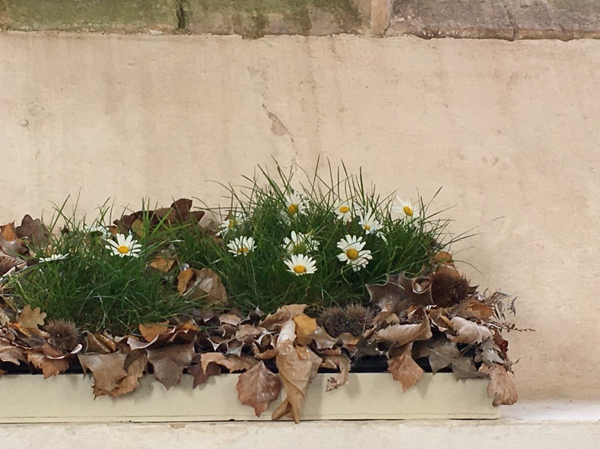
Prompt: I'm curious how long the curled dry leaf near (294, 371) is. (Unit: cm) A rough figure will do.
Response: 12 cm

Prompt: So how far away from us is the cream planter box in this picture? (Unit: cm) A rough figure will do.
Response: 132 cm

Prompt: For this image, determine the depth of the curled dry leaf near (294, 371). (Unit: cm) A rough figure will do.
Response: 129 cm

Prompt: What width must the gripper clear to close on the spiky chestnut husk near (449, 288)? (Unit: cm) A rough figure will do.
Response: 6 cm

Prompt: Could you estimate how far the spiky chestnut husk near (449, 288) is from the camera? (Unit: cm) A rough figure will do.
Response: 141 cm

